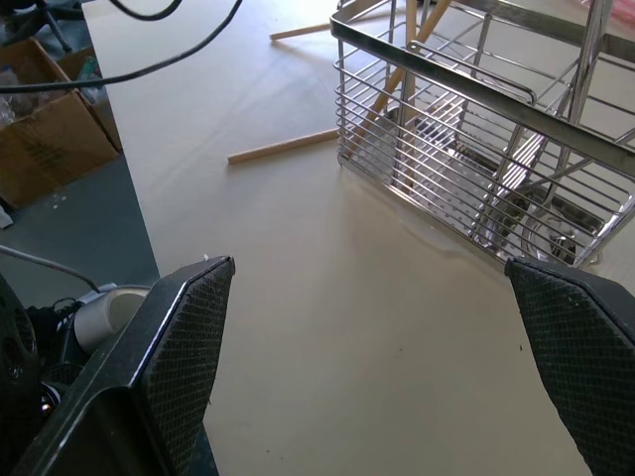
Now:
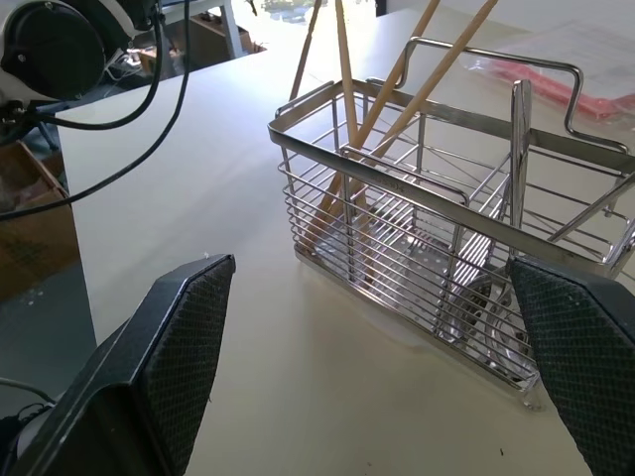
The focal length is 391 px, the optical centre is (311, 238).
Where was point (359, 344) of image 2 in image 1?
[396, 246]
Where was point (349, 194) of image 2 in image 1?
[407, 94]
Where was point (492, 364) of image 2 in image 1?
hidden
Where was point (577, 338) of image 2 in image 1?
on the gripper
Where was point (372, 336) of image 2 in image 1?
[409, 240]
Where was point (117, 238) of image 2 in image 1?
[158, 136]
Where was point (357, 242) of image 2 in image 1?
[406, 144]
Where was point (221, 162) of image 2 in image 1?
[259, 65]
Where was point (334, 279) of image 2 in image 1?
[375, 183]
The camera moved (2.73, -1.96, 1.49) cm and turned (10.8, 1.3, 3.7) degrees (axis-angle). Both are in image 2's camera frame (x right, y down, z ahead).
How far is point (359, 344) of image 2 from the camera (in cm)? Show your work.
Same point in image 1: (396, 246)
Lens distortion: small
With the camera's turn undone = (396, 246) rotated by (-10.8, -1.3, -3.7) degrees = (391, 315)
Shift in x = 391 − 359 = 32 px
Pixels from centre = 391 − 311 = 80 px
Depth = (focal length × move right − pixels from centre × move ahead) ÷ shift = (391 × 2.73 − 80 × 1.49) ÷ 32 = (1067.43 − 119.2) ÷ 32 = 948.23 ÷ 32 = 29.6 cm
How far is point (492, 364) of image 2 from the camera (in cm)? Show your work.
Same point in image 1: hidden, so can't triangulate
Estimated depth ≈ 26.3 cm
